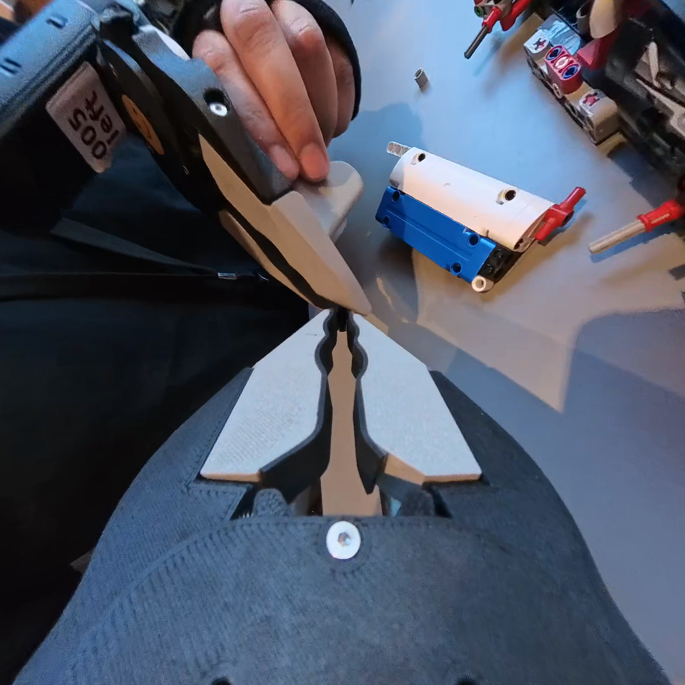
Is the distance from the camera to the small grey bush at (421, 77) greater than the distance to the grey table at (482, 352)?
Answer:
yes
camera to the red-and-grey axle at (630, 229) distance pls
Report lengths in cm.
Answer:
approximately 10.5 centimetres
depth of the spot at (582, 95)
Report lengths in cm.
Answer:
approximately 13.0 centimetres
